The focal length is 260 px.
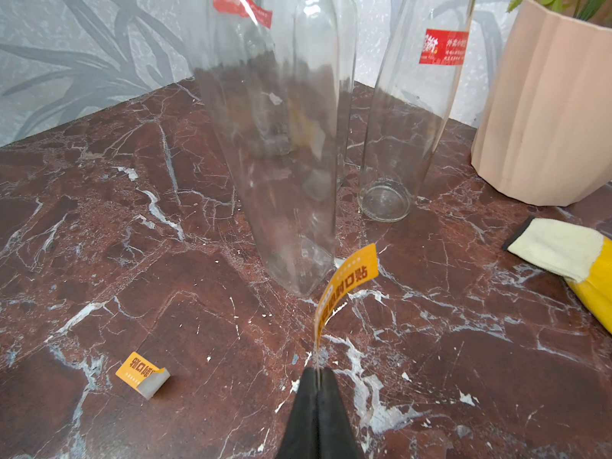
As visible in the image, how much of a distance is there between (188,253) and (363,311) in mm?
208

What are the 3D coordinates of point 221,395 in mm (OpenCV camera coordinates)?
(-71, 130, 219)

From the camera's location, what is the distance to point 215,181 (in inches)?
15.01

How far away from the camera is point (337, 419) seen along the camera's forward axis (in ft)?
0.223

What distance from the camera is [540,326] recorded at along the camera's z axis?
242 millimetres

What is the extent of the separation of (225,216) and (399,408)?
27.1cm

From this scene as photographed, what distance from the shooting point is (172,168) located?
0.402 m

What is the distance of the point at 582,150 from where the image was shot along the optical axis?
25.7 centimetres

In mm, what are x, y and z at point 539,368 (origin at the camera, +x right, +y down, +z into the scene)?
(209, 116, 221)

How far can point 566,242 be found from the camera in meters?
0.272

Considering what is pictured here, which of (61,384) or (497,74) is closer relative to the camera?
(61,384)

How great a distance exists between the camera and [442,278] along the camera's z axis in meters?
0.276

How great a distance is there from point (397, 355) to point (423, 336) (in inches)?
1.28

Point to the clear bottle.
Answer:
(288, 159)

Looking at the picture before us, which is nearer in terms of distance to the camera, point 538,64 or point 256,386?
point 256,386

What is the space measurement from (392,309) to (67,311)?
0.328 m

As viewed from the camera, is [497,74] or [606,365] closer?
[606,365]

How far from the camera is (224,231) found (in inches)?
12.77
